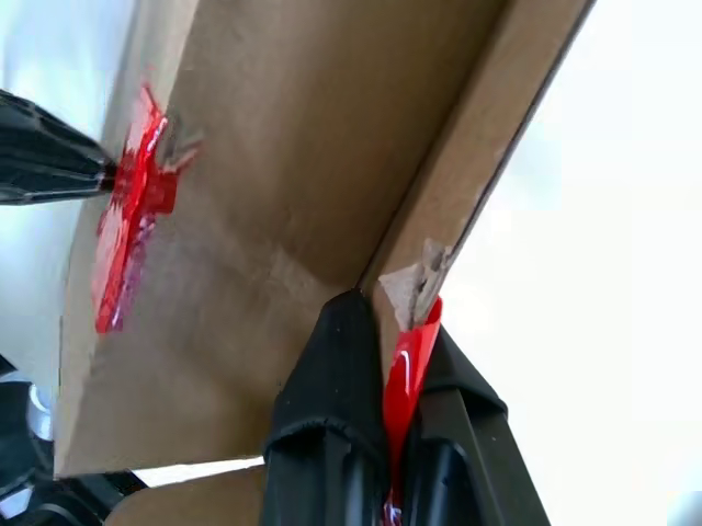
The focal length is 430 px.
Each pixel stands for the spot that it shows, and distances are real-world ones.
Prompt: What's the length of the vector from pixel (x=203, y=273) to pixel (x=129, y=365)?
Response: 1.0 inches

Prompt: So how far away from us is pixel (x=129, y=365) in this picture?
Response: 3.4 inches

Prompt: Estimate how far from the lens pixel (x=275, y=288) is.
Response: 3.7 inches

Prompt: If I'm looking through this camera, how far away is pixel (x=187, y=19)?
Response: 2.5 inches

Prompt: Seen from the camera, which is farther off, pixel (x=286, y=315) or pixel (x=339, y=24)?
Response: Pixel (x=286, y=315)

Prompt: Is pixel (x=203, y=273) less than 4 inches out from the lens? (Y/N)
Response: Y

